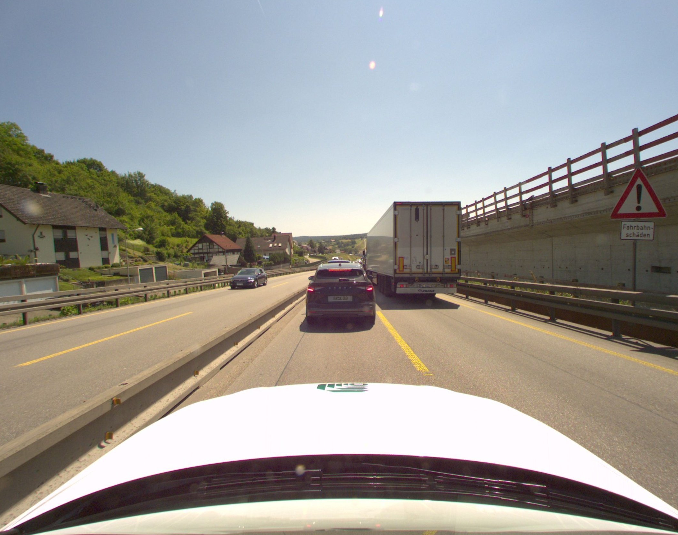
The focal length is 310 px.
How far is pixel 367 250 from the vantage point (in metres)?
26.8

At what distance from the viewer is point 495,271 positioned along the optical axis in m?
21.0

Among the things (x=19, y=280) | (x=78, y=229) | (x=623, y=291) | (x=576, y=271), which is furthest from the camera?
(x=78, y=229)

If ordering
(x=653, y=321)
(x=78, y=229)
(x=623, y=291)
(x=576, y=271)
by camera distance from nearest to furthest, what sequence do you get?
(x=653, y=321)
(x=623, y=291)
(x=576, y=271)
(x=78, y=229)

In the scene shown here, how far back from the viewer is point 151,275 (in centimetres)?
4252

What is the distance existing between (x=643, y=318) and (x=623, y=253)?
24.7 feet

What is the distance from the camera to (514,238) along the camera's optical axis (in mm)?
17917

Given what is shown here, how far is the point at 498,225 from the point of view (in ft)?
59.4

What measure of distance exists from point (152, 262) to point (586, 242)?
186ft

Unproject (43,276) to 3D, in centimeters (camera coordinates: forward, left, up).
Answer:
(2930, 2775, -81)

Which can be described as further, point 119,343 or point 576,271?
point 576,271

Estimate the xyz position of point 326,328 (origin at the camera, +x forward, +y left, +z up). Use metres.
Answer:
(7.53, 0.28, -1.46)

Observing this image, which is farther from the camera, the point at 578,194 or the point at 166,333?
the point at 578,194

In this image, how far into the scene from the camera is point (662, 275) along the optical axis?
9971mm

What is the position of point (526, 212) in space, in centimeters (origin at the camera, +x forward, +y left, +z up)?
(1517, -916, 266)

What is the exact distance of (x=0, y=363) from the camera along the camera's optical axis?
5.43m

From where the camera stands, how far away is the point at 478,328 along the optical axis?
7269 mm

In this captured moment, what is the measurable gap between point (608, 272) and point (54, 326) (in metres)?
18.8

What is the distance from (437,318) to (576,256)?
9.21 meters

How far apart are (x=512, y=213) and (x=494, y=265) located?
538 cm

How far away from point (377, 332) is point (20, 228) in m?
46.8

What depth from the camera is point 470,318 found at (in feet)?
28.6

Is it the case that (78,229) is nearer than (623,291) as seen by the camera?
No
